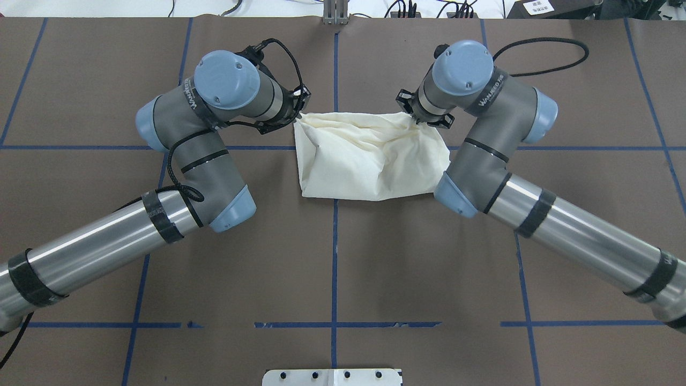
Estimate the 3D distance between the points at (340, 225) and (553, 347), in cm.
49.4
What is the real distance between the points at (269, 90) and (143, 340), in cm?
55.5
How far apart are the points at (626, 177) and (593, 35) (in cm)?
42.3
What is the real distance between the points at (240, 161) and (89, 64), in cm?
49.9
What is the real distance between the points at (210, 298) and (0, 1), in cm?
121.3
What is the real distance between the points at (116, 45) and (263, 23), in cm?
39.5
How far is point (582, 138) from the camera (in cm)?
91.8
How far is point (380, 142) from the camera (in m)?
0.87
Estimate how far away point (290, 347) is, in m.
0.74
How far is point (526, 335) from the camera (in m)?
0.76
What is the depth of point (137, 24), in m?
1.02
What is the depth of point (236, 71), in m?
0.48
